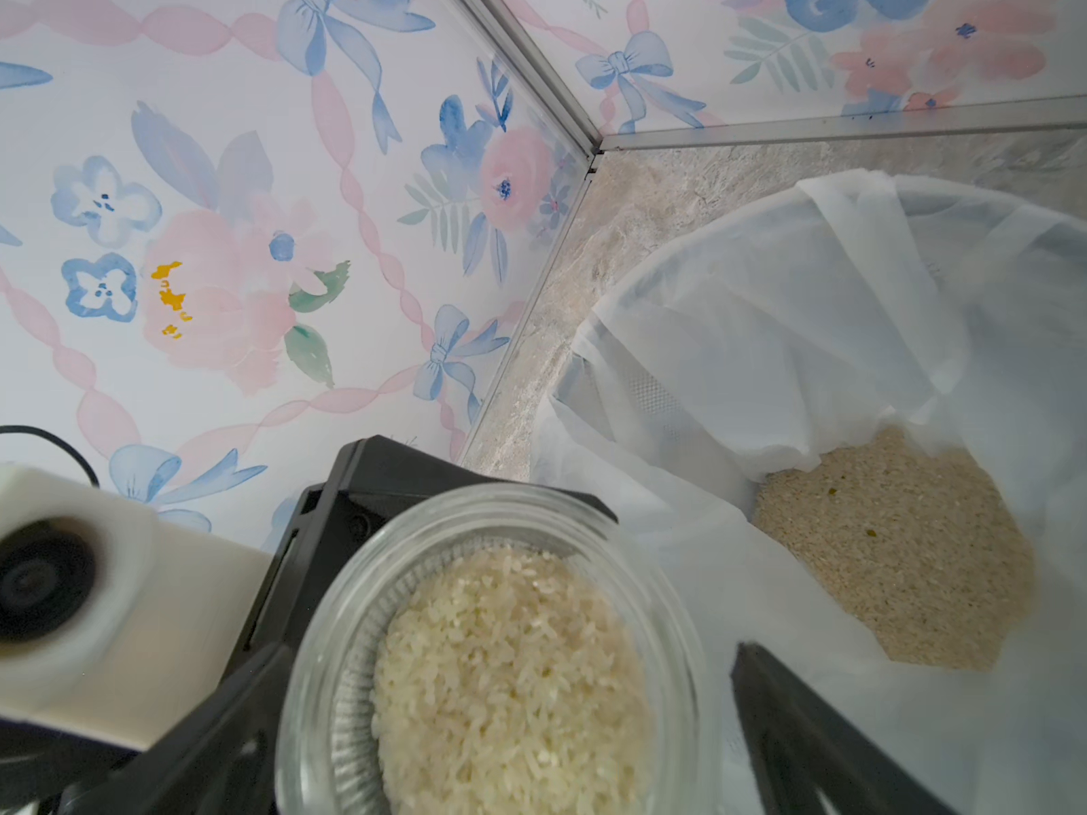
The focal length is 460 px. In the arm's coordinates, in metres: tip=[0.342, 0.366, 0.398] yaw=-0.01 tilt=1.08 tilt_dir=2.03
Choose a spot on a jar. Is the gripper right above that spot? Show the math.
Jar: pixel (325, 773)
Spot straight below the gripper: (813, 650)
Error right in the picture ≈ -0.022 m
Error up in the picture ≈ -0.015 m
Picture right, in the arm's axes = (cos(yaw), sin(yaw)) = (cos(-0.01), sin(-0.01)) = (1.000, -0.010)
Picture up, in the arm's axes = (-sin(yaw), cos(yaw)) = (0.010, 1.000)
Move = error right · picture right + error up · picture up = -0.022 · (1.000, -0.010) + (-0.015) · (0.010, 1.000) = (-0.022, -0.015) m
Goal = tip + move = (0.342, 0.366) + (-0.022, -0.015) = (0.320, 0.351) m
Distance to move = √((-0.022)² + (-0.015)²) = 0.027 m
Lined up (within 0.02 m)? 0.027 ≥ 0.02, so no
